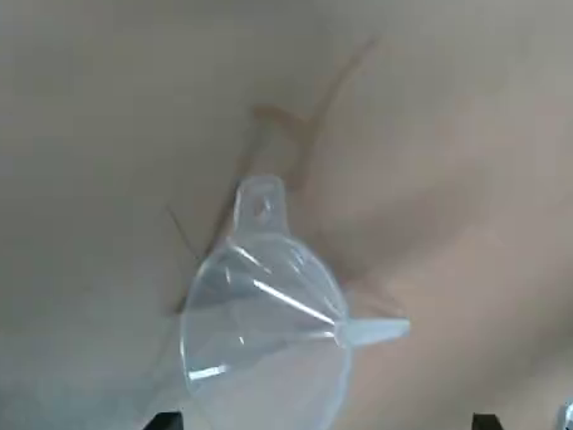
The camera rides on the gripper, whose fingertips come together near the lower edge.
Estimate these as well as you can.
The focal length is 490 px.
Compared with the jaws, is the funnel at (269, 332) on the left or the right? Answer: left
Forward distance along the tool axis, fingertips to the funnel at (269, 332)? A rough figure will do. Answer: 9 cm
